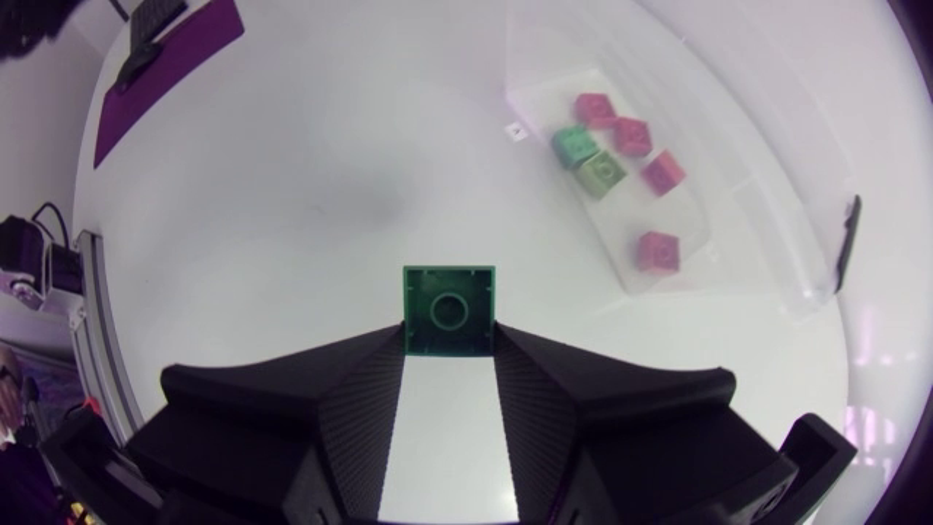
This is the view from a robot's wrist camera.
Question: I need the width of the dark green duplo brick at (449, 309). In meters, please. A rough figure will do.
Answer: 0.03 m.

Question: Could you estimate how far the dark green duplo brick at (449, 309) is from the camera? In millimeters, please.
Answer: 107 mm.

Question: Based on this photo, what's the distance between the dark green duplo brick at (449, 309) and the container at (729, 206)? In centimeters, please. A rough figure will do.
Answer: 13 cm.

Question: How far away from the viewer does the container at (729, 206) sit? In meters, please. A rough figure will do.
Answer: 0.11 m.

